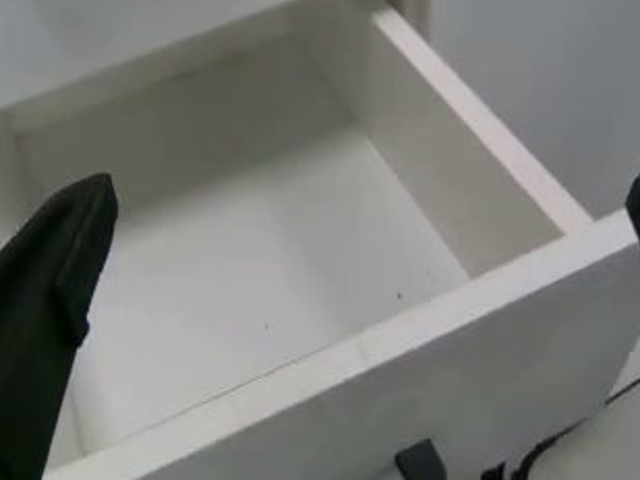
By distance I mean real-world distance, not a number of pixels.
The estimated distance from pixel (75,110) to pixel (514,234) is 42.6 cm.
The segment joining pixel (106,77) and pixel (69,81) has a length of 23.5 cm.
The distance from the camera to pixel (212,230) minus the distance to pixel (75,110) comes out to -8.5 cm.
